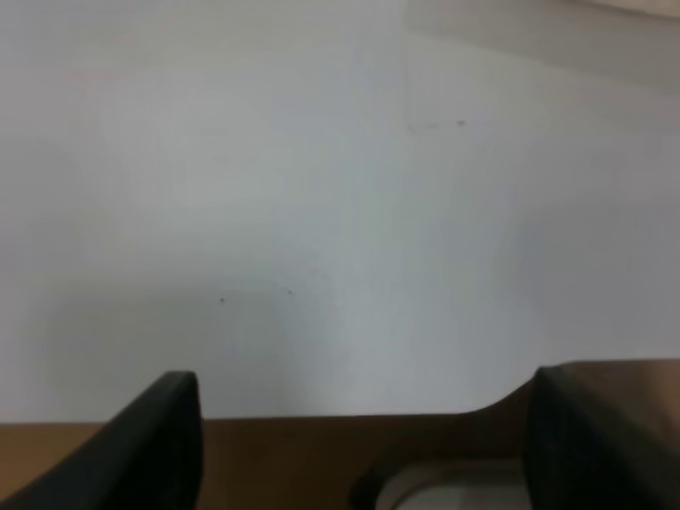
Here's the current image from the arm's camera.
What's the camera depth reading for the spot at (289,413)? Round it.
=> 13 in
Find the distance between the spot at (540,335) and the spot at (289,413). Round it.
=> 5 in
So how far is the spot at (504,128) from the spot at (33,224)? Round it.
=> 10 in
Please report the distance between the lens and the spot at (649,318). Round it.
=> 13 in
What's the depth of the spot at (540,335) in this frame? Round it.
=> 13 in
